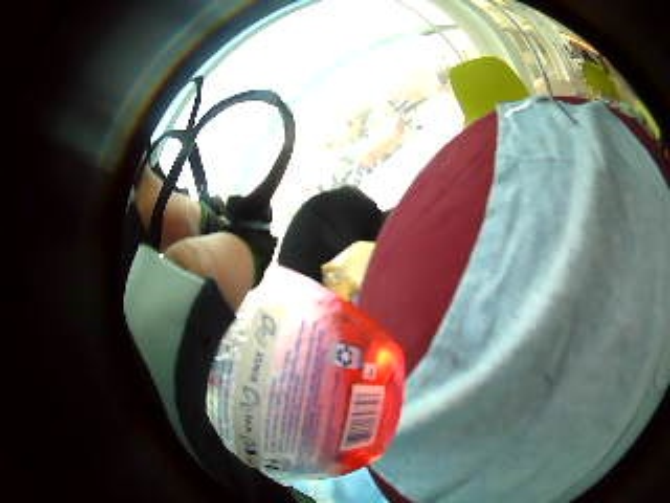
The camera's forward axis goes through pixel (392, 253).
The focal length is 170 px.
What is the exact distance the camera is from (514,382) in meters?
0.078

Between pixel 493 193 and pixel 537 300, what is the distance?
4.83 inches

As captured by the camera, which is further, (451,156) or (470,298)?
(451,156)

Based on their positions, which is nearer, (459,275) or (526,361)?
(526,361)

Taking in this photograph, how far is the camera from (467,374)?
0.106 metres

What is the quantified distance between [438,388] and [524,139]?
300mm

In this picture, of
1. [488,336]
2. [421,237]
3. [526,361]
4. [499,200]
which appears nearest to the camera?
[526,361]

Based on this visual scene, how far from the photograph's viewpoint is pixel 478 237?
161 mm

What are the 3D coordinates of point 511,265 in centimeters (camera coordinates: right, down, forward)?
(10.0, 1.0, 12.1)

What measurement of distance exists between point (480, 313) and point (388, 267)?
0.151 metres

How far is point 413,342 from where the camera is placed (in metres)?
0.162

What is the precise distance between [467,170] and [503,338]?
0.214m

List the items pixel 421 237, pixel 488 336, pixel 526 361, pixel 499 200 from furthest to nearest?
pixel 421 237 → pixel 499 200 → pixel 488 336 → pixel 526 361

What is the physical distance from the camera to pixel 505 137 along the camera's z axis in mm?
172

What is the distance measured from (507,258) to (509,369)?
0.091 metres

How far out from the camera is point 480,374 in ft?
0.323

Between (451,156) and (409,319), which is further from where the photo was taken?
(451,156)

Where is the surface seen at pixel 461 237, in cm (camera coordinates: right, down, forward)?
(7.6, -1.7, 17.9)

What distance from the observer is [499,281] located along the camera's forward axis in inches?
4.90

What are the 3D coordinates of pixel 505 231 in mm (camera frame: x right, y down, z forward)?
(105, -20, 137)

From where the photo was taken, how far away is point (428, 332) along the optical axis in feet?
0.517

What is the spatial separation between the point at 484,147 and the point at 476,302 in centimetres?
22.6

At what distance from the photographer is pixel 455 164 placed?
23.6cm
